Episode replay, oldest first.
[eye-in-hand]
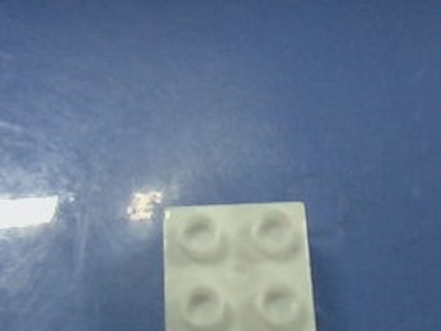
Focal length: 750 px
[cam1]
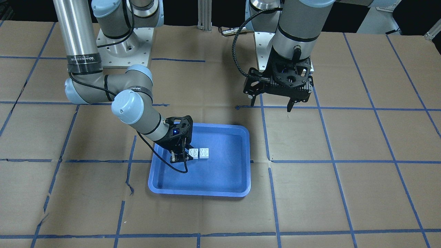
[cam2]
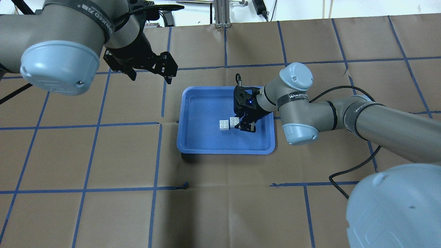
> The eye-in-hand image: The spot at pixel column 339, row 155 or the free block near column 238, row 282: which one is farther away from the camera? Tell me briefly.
The spot at pixel column 339, row 155 is further away.
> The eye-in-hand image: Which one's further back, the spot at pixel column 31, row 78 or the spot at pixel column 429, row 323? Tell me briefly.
Looks like the spot at pixel column 31, row 78.
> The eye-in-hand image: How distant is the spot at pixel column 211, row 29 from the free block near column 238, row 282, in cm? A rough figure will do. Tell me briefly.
About 8 centimetres, straight-line.
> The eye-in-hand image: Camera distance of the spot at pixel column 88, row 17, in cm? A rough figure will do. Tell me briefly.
21 centimetres.
